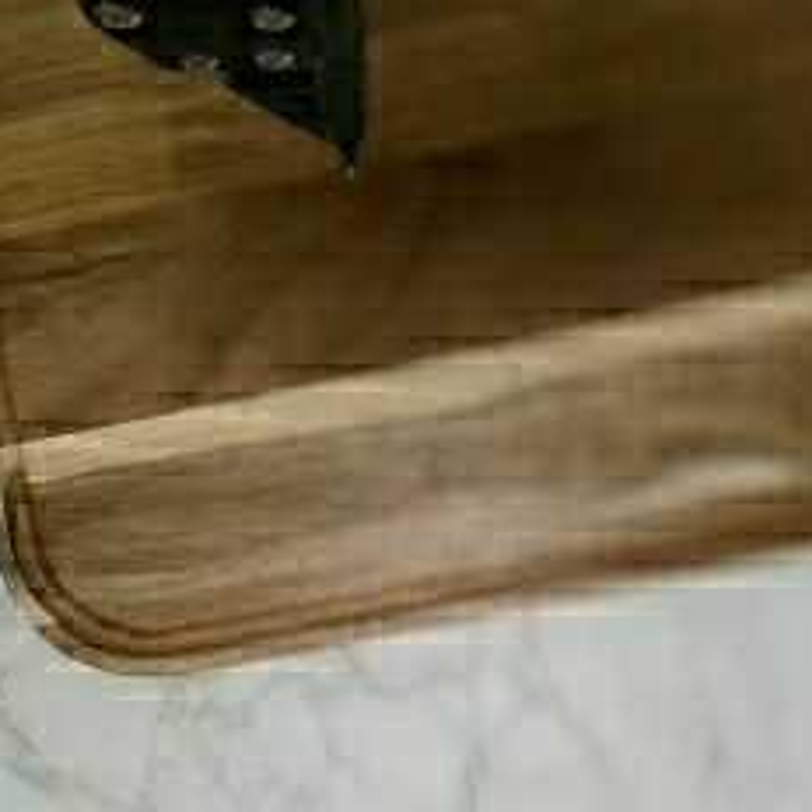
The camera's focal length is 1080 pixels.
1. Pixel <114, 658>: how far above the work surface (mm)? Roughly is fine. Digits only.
16
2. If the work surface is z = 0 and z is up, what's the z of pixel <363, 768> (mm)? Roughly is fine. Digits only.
0
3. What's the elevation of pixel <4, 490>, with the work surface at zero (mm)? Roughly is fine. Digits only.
15
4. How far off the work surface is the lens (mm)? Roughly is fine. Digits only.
398
